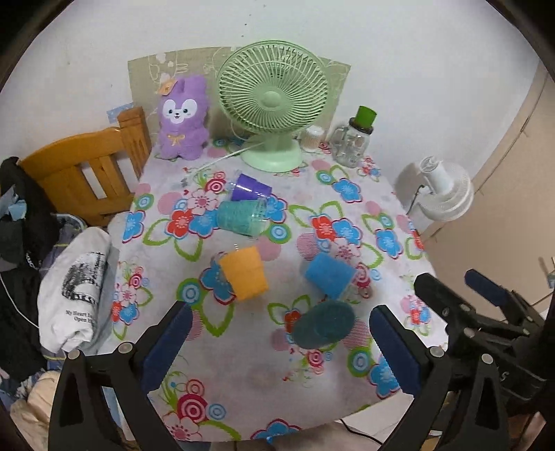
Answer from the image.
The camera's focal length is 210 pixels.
Query: please estimate depth for the green lid seen at x=365, y=117
No need to be exact.
Result: Approximately 45 cm.
Query: please estimate depth for the blue cup seen at x=330, y=275
No need to be exact.
Result: Approximately 33 cm.
Query: please estimate depth for the light teal cup seen at x=241, y=218
No need to be exact.
Result: Approximately 36 cm.
Query: please estimate depth for the dark teal cup seen at x=323, y=324
No need to be exact.
Result: Approximately 23 cm.
Query: please estimate depth for the green desk fan seen at x=274, y=103
No need to be exact.
Result: Approximately 32 cm.
